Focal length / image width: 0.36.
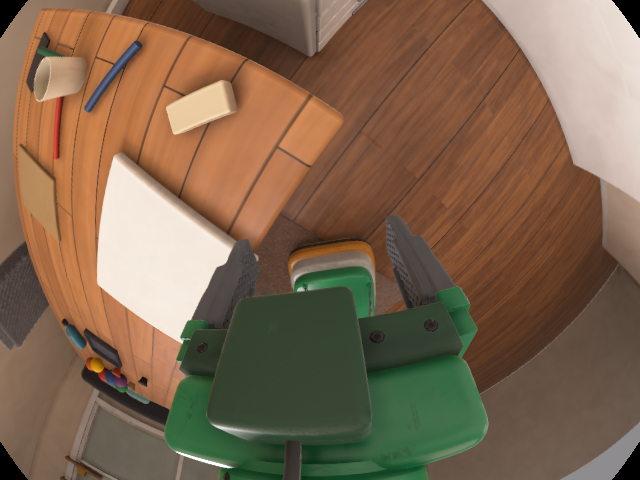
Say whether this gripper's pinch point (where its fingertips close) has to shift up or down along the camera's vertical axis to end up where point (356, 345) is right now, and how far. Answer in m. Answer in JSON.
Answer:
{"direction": "down", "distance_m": 0.018}

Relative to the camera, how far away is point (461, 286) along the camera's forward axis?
1.47 m

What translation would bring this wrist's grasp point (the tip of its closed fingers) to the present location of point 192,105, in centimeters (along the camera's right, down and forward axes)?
(-13.9, -15.1, 3.4)

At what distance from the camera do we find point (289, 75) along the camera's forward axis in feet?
2.61

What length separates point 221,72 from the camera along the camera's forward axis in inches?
7.76

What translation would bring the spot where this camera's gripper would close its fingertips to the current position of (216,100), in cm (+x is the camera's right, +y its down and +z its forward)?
(-10.9, -15.1, 3.5)

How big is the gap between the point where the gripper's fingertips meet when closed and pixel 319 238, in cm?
105.7

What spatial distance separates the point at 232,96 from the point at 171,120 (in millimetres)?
77

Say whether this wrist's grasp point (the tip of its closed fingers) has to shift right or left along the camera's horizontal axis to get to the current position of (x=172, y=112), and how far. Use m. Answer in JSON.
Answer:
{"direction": "left", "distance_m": 0.168}

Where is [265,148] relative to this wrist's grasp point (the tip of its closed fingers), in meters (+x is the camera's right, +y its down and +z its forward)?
(-0.064, -0.112, 0.093)

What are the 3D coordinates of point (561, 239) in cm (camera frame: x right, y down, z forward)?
(226.2, -0.5, 126.8)

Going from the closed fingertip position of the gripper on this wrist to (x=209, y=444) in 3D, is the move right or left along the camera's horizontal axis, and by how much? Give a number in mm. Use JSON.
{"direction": "left", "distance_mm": 29}

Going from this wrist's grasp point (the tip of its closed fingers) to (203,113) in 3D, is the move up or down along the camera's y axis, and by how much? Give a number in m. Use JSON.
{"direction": "up", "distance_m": 0.141}

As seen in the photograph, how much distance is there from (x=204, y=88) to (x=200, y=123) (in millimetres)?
41

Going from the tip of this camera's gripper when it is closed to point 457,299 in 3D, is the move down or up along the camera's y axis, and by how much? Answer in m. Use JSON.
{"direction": "down", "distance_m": 0.021}

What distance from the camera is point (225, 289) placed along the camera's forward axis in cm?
11.1

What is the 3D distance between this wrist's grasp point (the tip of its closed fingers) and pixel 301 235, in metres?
1.05

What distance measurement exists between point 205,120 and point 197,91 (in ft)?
0.12

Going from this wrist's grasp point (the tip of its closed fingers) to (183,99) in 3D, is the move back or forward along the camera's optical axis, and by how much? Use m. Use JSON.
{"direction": "forward", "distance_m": 0.029}

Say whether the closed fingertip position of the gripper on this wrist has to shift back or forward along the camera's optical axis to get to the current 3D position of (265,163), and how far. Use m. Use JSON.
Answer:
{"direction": "forward", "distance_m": 0.103}
